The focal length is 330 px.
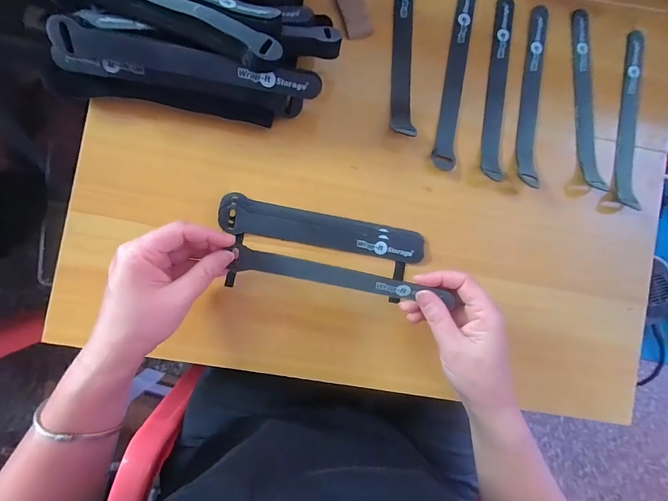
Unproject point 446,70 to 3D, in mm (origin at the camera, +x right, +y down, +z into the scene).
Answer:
(120, -192, 351)

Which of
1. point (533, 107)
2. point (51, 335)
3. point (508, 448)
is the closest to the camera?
point (508, 448)

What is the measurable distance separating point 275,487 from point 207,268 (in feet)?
0.507

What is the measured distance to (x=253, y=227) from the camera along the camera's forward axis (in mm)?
323

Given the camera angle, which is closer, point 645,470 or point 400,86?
point 400,86

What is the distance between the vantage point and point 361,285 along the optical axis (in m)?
0.289

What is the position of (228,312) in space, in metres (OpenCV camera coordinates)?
(-0.102, 0.059, 0.318)

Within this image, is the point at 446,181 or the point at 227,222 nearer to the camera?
the point at 227,222

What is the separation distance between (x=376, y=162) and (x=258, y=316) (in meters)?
0.197

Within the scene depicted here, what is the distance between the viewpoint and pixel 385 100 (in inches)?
13.49

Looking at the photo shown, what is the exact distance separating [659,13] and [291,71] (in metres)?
0.467

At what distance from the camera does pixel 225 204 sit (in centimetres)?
31.2

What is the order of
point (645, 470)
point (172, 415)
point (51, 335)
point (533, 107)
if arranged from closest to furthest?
1. point (51, 335)
2. point (533, 107)
3. point (172, 415)
4. point (645, 470)

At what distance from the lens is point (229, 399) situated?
0.368 meters

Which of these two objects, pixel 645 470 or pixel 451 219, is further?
pixel 645 470

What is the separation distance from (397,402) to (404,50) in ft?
1.269

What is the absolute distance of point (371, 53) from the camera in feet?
1.127

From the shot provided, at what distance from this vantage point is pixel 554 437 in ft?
3.120

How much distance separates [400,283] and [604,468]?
121.8 cm

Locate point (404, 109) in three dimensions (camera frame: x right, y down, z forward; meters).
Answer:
(0.073, -0.145, 0.339)

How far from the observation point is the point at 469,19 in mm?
358

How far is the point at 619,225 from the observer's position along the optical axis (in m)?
0.381

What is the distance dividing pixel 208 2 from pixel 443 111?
0.237 m
